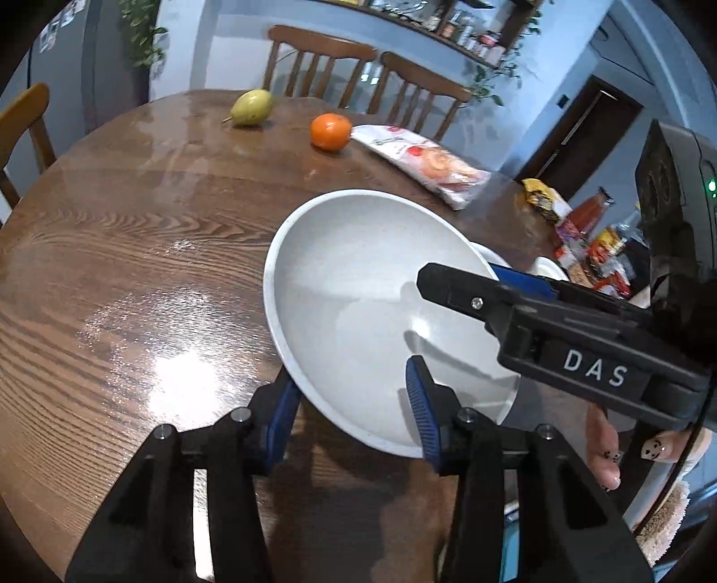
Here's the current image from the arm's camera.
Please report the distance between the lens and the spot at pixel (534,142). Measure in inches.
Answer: about 101.6 in
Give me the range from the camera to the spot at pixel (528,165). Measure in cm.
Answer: about 283.6 cm
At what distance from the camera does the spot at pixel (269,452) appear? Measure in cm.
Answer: about 6.9 cm
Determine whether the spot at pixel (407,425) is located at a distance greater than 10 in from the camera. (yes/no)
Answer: no
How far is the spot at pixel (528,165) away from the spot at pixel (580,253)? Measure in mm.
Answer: about 3390 mm
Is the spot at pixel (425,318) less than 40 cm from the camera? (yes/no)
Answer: yes
